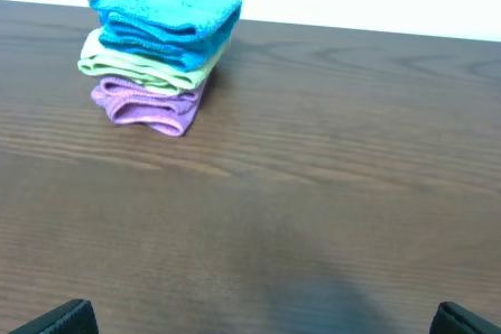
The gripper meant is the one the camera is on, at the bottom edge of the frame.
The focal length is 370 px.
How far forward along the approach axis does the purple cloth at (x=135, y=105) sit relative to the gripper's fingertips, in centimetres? 28.1cm
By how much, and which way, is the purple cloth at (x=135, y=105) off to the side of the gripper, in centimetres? Left 12.2cm
